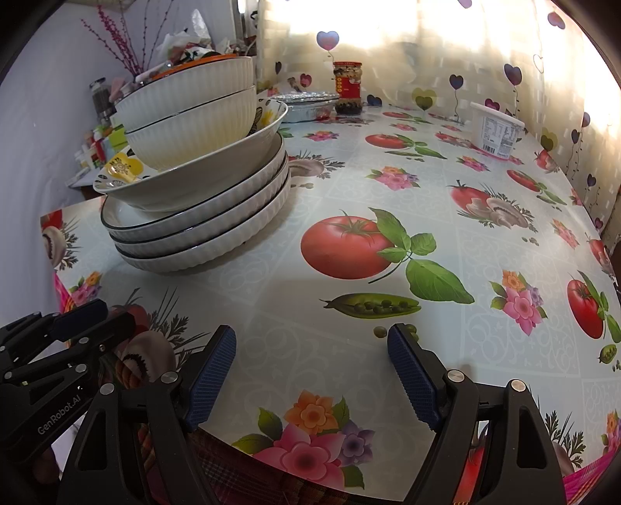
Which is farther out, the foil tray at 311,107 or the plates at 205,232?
the foil tray
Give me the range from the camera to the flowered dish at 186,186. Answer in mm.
123 millimeters
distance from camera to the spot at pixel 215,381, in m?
0.085 meters
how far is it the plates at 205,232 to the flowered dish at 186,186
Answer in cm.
3.1 centimeters
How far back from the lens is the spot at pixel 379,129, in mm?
378 millimeters
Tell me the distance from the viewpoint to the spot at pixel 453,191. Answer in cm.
22.1 centimeters
